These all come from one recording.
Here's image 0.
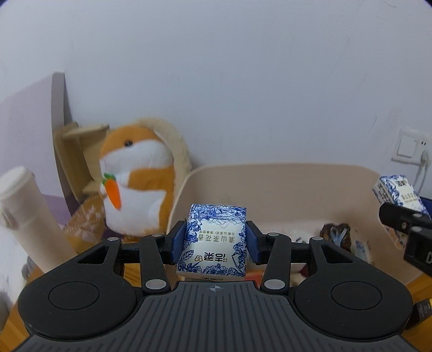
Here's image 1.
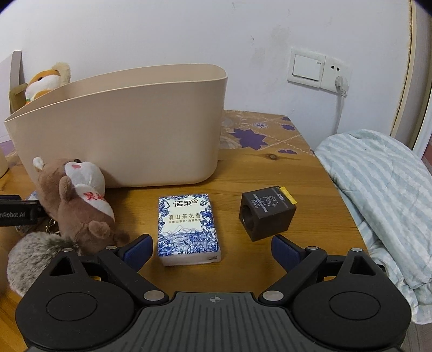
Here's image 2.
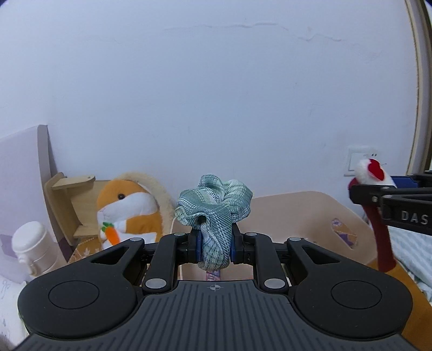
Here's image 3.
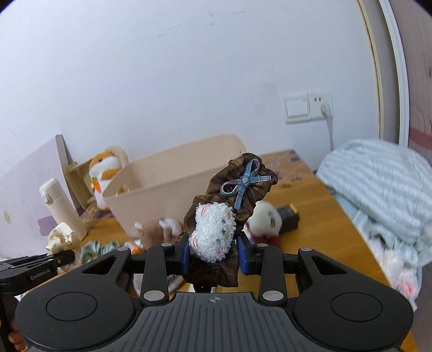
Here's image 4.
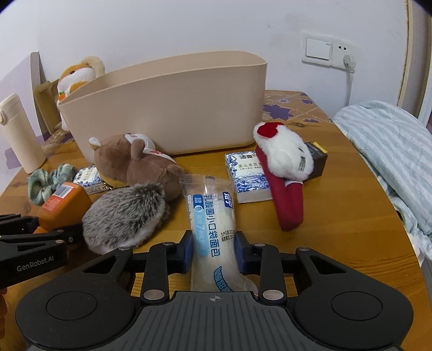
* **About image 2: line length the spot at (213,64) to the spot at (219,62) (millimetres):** 14
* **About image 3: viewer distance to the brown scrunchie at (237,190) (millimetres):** 149
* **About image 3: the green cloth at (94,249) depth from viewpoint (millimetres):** 352
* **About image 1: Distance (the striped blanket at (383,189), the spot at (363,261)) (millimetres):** 256
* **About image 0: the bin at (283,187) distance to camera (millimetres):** 282
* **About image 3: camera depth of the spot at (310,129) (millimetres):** 581
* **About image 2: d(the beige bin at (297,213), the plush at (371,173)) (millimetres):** 248
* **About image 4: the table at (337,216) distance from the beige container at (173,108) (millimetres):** 217
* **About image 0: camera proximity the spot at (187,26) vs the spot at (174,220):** spot at (174,220)
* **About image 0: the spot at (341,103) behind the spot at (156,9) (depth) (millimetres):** 56
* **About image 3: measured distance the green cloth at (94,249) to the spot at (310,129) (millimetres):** 682
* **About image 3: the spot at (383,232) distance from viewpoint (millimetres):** 285
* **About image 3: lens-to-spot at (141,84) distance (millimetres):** 534
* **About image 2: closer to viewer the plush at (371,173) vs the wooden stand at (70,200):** plush
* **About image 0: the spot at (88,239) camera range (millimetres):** 300
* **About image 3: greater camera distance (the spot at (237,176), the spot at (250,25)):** spot at (250,25)
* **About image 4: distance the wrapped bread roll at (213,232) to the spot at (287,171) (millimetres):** 91
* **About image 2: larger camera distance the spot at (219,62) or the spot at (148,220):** spot at (219,62)
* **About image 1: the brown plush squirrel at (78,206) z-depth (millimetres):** 136
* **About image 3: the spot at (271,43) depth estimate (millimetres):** 458
